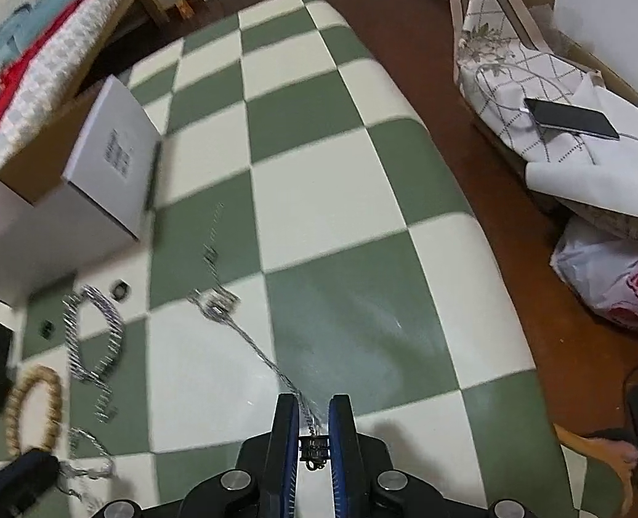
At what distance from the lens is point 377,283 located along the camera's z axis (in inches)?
6.40

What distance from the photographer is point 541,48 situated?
0.552 meters

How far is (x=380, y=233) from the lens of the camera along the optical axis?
17.5cm

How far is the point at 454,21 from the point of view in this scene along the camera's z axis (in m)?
0.544

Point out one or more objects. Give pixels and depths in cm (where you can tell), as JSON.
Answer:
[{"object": "phone", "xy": [571, 116], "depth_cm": 44.8}, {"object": "plastic bag", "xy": [636, 285], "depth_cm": 36.6}, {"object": "checkered table", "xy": [334, 236], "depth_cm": 18.1}, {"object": "thin silver necklace", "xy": [254, 343]}]

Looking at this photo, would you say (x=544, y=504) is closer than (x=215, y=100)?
Yes

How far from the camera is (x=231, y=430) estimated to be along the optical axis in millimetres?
148

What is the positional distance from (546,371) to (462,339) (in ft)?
1.495

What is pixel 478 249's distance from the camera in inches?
6.24

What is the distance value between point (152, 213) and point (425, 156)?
0.171 m

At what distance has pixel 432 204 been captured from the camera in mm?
174

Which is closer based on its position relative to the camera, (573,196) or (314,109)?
(314,109)

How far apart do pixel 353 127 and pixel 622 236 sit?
1.363 ft

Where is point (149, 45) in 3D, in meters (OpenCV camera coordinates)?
(-0.853, -1.136, 1.608)

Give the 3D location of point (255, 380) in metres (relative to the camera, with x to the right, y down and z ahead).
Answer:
(-0.027, 0.052, 0.157)

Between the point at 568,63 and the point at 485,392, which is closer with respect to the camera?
the point at 485,392

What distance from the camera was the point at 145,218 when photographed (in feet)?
0.764
